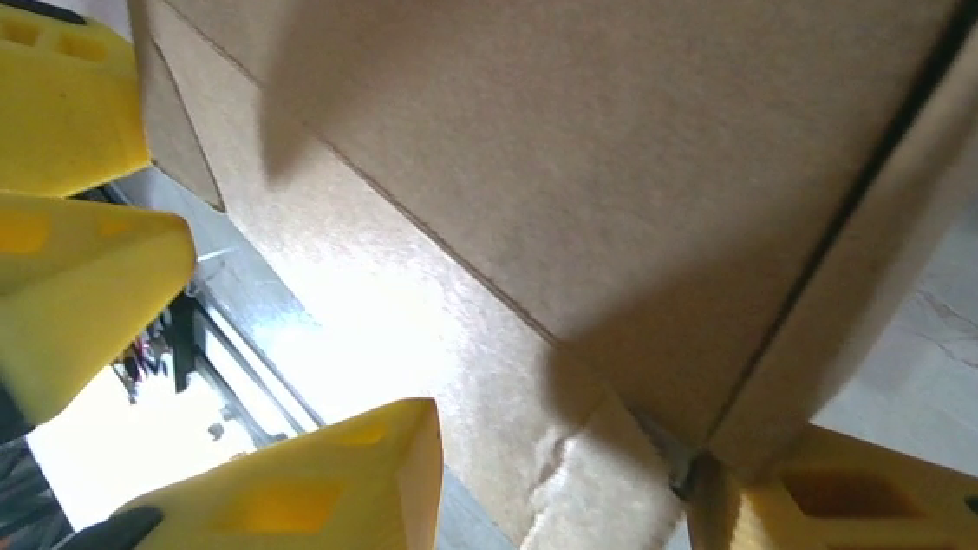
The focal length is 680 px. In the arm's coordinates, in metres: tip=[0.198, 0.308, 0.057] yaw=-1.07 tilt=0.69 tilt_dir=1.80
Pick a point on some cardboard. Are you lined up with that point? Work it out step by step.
Cardboard: pixel (621, 26)
Spot straight below the gripper: (557, 434)
Error right in the picture ≈ 0.014 m
Error up in the picture ≈ 0.055 m
Picture right, in the arm's axes = (cos(yaw), sin(yaw)) = (cos(-1.07), sin(-1.07)) = (0.480, -0.877)
Picture up, in the arm's axes = (-sin(yaw), cos(yaw)) = (0.877, 0.480)
Move = error right × picture right + error up × picture up = 0.014 × (0.480, -0.877) + 0.055 × (0.877, 0.480) = (0.055, 0.014) m
Target = tip + move = (0.198, 0.308) + (0.055, 0.014) = (0.253, 0.322) m
Distance to move = √(0.055² + 0.014²) = 0.057 m
Lined up (within 0.02 m)? 0.057 ≥ 0.02, so no
